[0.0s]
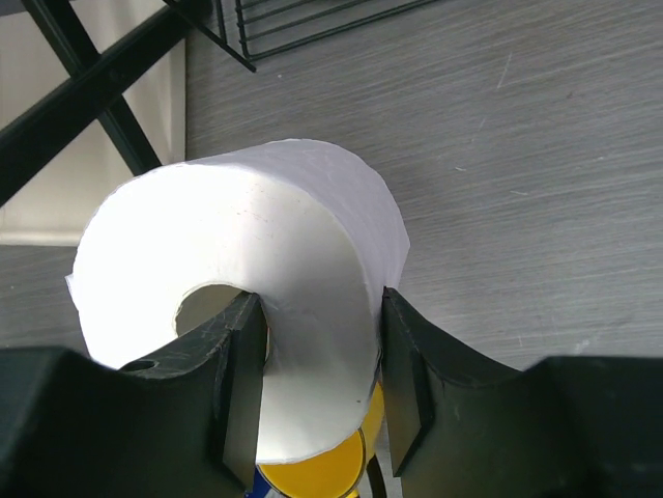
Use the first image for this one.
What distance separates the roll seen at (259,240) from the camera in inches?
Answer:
4.7 inches
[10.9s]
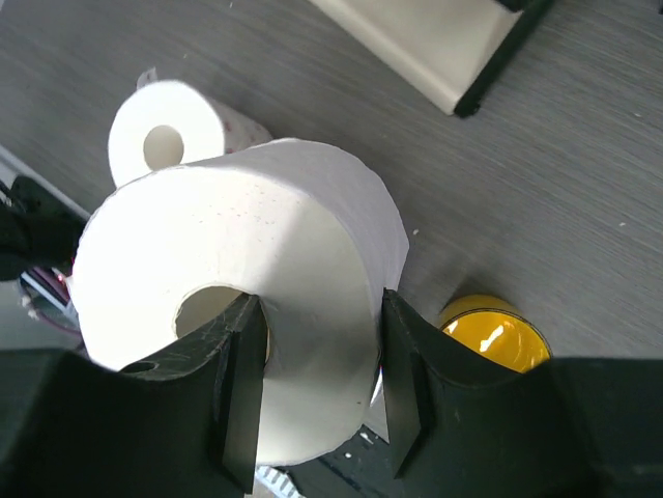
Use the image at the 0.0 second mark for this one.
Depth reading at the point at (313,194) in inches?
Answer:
4.5 inches
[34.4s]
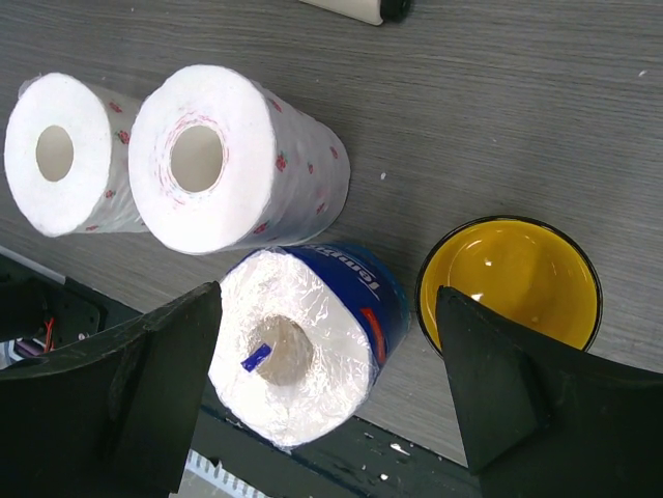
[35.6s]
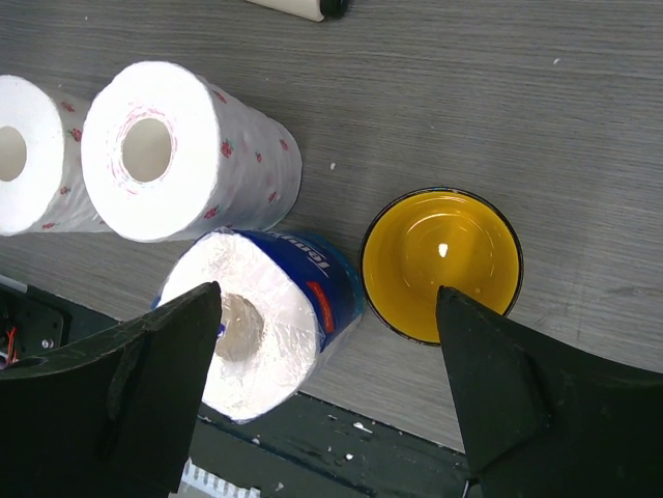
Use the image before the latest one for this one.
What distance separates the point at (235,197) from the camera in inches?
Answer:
8.7 inches
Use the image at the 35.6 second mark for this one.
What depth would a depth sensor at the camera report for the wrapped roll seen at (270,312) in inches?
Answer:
8.8 inches
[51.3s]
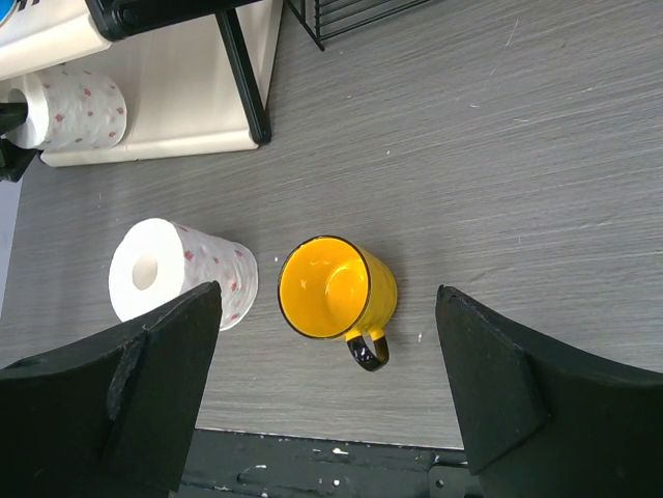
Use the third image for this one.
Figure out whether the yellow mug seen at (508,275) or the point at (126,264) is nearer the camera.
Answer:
the yellow mug seen at (508,275)
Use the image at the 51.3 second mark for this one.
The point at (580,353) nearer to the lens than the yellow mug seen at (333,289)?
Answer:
yes
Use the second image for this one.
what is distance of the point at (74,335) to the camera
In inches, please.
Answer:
19.5 inches
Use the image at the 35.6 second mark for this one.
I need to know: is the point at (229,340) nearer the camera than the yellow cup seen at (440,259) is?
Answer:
yes
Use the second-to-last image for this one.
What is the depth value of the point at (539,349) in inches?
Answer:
3.4 inches
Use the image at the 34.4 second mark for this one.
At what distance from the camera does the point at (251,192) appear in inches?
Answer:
8.6 inches
